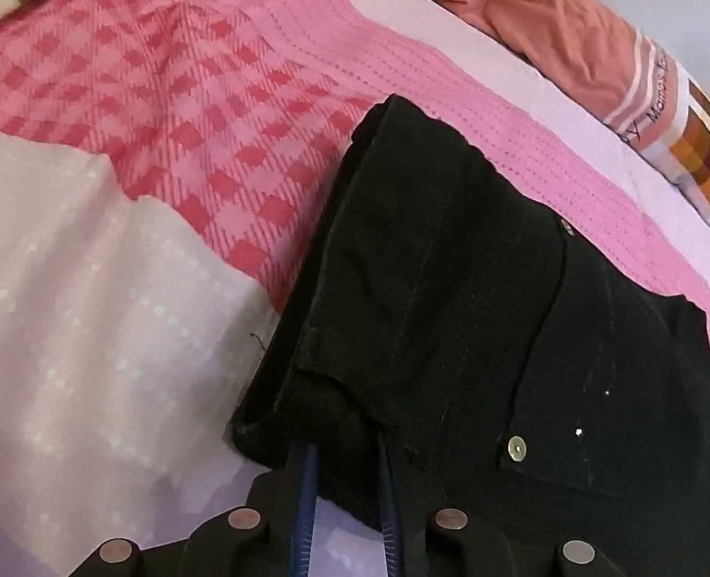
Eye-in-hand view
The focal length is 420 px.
Range to pixel (683,333)?
(a) 0.366m (b) 0.152m (c) 0.236m (d) 0.569m
=> c
Which would the camera see as farther away: pixel (240,437) or pixel (399,550)?
(a) pixel (240,437) (b) pixel (399,550)
=> a
What is the direct line distance between pixel (683,333) and pixel (172,498)?
(a) 0.614m (b) 1.165m (c) 0.323m
=> c
What's the spatial distance between pixel (299,106) and pixel (401,27)?
(a) 0.192m (b) 0.126m (c) 0.082m
=> a
I'd like the distance from the camera to pixel (299,106).
(a) 0.109m (b) 0.213m
=> b
hey which is further back, pixel (349,541) or pixel (401,27)
(a) pixel (401,27) (b) pixel (349,541)
=> a
Checking: how far is pixel (172,498) from my camera right now?
(a) 0.111m (b) 0.051m (c) 0.240m
=> a
